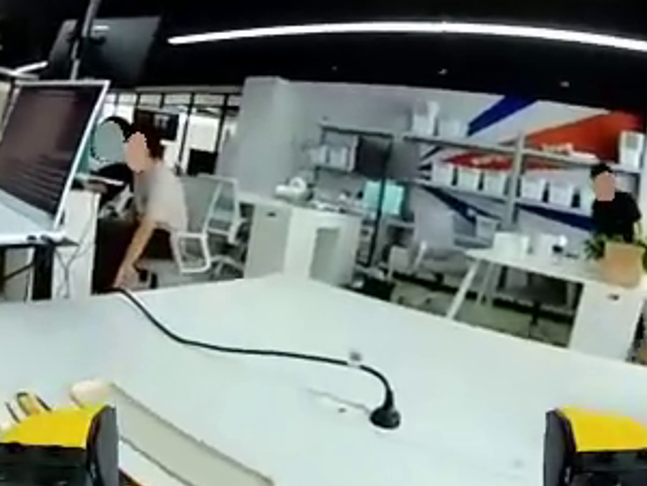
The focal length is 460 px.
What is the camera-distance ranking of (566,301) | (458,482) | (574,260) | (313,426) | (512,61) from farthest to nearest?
(512,61)
(566,301)
(574,260)
(313,426)
(458,482)

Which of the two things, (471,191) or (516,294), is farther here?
(471,191)

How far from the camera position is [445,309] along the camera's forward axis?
156.56 inches

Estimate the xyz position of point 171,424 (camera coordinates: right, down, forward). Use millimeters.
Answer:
(-151, 183, 413)

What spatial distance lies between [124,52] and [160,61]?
4.384 meters

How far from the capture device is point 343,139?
573.1cm

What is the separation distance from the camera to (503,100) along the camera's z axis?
4.833m

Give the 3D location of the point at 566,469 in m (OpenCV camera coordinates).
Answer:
(0.054, 0.053, 0.083)

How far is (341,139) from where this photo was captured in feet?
18.861

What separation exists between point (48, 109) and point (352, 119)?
208.57 inches

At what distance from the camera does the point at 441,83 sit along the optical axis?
17.068 ft

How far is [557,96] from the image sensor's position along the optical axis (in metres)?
4.523

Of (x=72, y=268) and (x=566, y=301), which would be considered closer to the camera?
(x=72, y=268)

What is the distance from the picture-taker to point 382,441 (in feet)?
1.547

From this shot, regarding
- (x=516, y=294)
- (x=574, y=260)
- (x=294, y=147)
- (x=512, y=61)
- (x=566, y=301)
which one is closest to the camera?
(x=574, y=260)

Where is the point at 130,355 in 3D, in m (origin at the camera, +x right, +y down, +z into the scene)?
(-0.254, 0.152, 0.553)

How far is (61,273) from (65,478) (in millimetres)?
2270

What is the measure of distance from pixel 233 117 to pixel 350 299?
5392mm

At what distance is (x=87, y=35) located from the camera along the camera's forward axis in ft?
2.327

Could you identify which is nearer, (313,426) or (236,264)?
(313,426)

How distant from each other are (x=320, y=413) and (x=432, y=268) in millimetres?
3843

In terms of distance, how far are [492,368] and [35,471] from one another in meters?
0.792

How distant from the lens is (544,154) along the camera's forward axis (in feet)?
14.561
